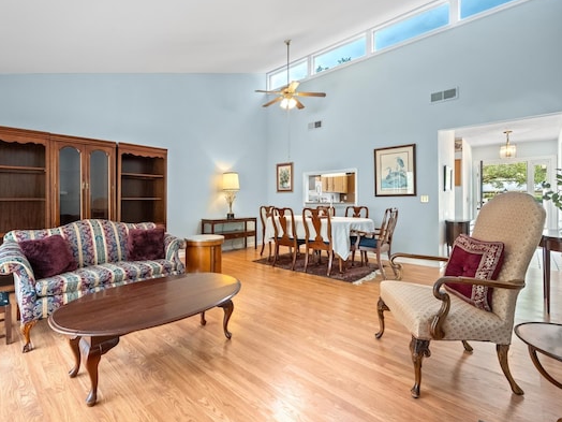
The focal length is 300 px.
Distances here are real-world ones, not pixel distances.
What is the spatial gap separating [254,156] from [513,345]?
588cm

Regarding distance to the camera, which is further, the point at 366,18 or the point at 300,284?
the point at 366,18

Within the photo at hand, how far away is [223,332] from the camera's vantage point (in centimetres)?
254

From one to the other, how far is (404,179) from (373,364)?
13.1 feet

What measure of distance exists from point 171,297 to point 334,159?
16.2 feet

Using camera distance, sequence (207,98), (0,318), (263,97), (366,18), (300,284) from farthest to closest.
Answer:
(263,97), (207,98), (366,18), (300,284), (0,318)

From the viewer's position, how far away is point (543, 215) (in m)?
1.84

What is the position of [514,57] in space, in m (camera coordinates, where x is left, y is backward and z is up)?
(-3.24, -4.41, 2.13)

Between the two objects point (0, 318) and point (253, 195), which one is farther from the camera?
point (253, 195)

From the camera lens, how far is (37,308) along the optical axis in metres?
2.33

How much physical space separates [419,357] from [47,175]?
4217mm

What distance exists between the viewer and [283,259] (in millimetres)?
5567

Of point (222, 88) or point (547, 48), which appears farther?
point (222, 88)

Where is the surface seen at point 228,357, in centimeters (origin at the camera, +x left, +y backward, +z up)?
(38, -214, -105)

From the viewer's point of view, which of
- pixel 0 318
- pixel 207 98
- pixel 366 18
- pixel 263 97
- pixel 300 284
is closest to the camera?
pixel 0 318

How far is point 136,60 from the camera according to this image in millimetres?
4463

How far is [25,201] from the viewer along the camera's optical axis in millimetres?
3583

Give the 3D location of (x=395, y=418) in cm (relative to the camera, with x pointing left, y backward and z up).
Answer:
(-59, -157, -107)

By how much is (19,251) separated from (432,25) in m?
6.37

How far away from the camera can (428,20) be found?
5140 mm

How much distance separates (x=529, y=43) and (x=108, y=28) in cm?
538

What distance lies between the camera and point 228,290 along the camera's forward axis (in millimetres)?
2350

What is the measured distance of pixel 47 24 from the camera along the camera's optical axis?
111 inches
